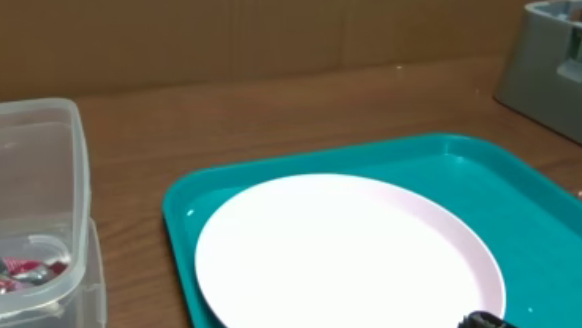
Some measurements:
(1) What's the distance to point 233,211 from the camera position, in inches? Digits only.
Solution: 14.5
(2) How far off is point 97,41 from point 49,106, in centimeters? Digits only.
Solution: 26.3
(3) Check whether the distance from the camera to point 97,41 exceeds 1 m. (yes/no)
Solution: no
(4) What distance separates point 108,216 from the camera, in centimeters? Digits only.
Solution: 38.9
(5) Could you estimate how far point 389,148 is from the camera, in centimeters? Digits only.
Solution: 48.0
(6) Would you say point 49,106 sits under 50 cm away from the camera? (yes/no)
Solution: yes
